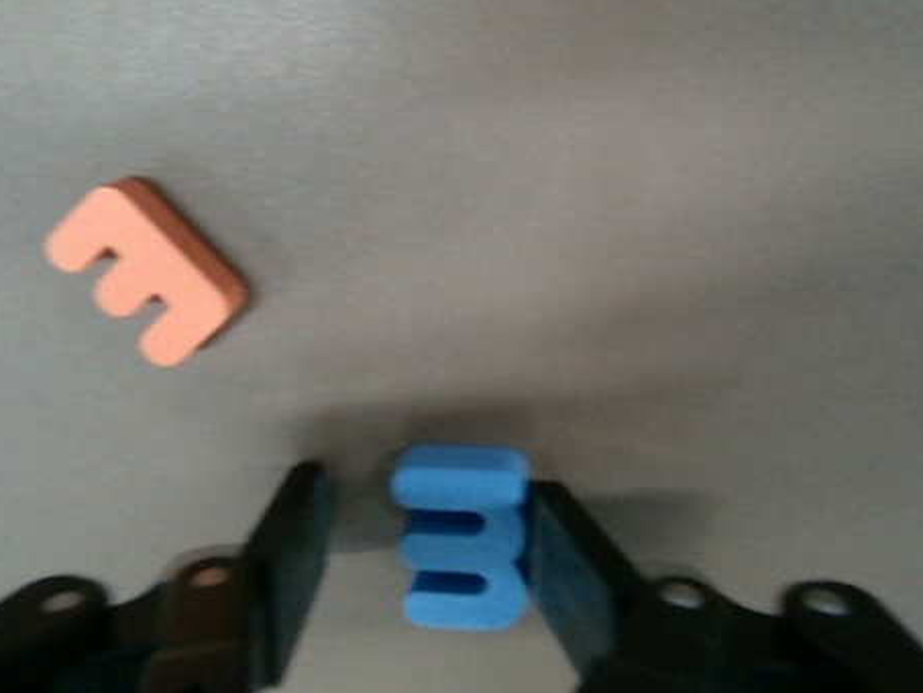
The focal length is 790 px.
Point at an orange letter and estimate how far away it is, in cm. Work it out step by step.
Location: (145, 274)
Edges: (79, 201), (213, 335)
Size in pixels = √((213 - 79)² + (335 - 201)²) = 190 px
True size ≈ 3.3 cm
Distance from the camera = focal length × true size / size in pixels = 790 × 3.3 / 190 = 13.7 cm
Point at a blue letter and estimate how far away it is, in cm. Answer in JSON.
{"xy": [465, 543], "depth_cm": 14.5}
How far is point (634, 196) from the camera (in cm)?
12.9
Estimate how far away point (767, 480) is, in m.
0.142
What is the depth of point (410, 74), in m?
0.127
